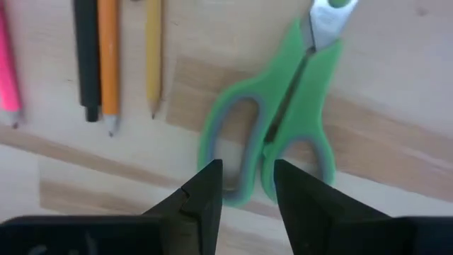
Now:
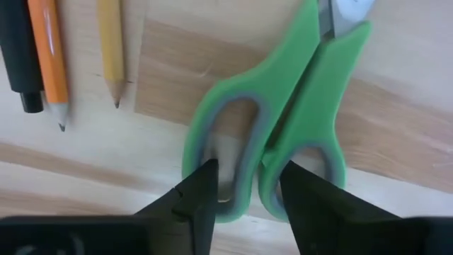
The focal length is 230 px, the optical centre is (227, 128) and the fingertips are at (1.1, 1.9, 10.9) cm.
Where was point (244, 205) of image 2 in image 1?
[248, 192]
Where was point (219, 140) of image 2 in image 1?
[226, 143]
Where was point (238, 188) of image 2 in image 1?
[242, 180]
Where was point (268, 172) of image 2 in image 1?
[268, 160]
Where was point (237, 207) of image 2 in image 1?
[242, 194]
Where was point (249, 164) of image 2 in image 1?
[252, 156]
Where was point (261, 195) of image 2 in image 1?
[262, 181]
